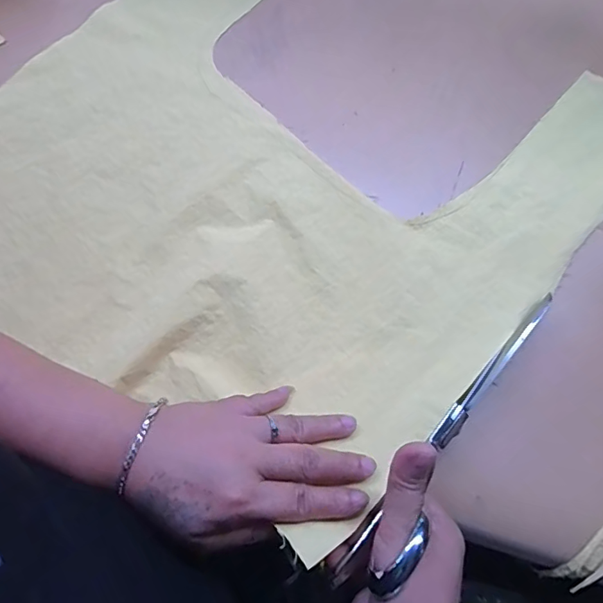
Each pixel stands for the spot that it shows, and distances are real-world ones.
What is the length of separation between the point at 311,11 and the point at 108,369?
37.1cm

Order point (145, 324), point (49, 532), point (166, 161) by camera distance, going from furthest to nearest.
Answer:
1. point (166, 161)
2. point (145, 324)
3. point (49, 532)

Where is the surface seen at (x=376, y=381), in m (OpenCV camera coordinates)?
(0.052, 0.055, 0.331)

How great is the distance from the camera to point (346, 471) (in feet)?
0.92

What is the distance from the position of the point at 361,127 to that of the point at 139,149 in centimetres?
19.3

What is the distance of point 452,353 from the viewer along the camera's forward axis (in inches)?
13.14

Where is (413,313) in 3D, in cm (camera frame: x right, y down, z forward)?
(8.3, 0.8, 35.0)

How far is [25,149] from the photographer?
375mm

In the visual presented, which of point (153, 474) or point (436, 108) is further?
point (436, 108)

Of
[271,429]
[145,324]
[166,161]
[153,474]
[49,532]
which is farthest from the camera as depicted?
[166,161]

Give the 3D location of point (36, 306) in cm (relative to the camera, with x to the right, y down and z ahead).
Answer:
(-19.8, 0.3, 34.2)

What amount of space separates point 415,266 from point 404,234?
0.092 ft

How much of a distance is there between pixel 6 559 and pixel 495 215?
371 mm

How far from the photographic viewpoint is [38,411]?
0.25 meters

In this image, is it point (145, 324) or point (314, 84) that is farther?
point (314, 84)

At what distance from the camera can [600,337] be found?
0.36 metres

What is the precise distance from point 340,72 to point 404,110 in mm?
69

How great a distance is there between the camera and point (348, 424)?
0.31 meters

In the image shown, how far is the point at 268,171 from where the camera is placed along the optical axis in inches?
14.79

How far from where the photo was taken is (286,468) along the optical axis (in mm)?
265

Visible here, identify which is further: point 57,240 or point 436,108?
point 436,108

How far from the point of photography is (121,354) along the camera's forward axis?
0.33 m

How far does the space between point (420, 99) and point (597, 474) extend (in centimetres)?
32.2
